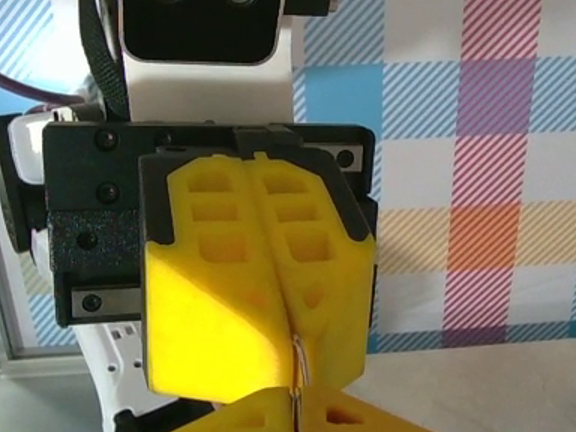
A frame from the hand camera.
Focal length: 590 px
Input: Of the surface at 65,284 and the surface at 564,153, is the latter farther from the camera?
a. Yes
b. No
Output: a
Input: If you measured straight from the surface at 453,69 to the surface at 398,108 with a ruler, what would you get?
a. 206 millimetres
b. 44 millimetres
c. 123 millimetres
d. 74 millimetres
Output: d
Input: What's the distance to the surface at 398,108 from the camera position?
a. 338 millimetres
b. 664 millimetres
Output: b
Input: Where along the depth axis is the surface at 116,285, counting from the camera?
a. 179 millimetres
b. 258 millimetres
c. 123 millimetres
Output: a
